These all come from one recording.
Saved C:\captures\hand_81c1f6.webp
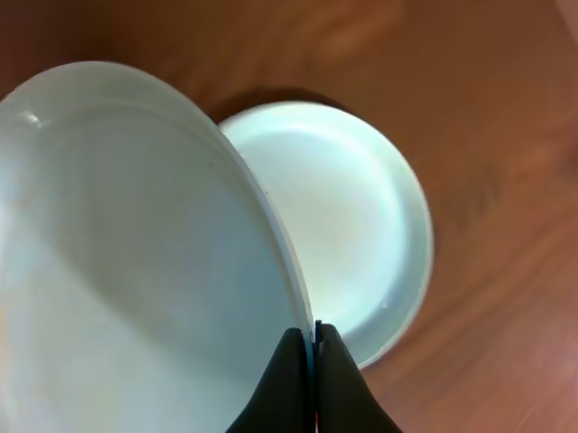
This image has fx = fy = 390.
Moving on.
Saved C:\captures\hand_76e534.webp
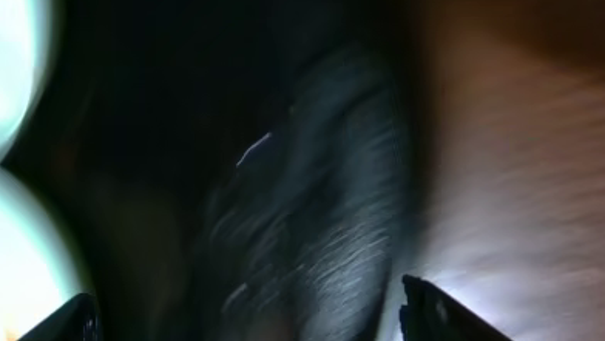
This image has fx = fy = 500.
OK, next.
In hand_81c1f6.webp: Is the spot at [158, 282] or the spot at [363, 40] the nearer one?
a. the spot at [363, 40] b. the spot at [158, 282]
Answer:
b
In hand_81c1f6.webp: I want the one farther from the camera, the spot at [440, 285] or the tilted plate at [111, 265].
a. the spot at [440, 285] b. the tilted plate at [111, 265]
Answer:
a
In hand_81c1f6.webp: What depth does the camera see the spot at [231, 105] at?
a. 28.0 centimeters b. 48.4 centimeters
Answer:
a
